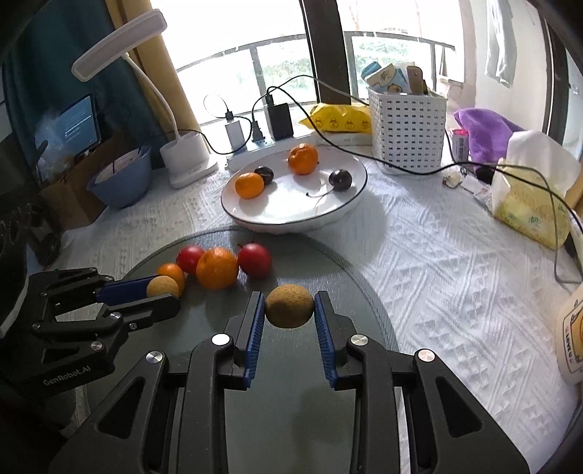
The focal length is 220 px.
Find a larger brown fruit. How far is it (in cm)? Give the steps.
Location: (289, 306)
Opposite edges: (289, 283), (289, 329)
Size in pixels = 329 - 283 = 46 px
True size ~ 2.5 cm
Distance from the camera = focal length * true size / size in pixels = 220 * 2.5 / 46 = 12.0 cm
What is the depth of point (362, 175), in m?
0.24
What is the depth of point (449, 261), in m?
0.17
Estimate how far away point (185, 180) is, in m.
0.37
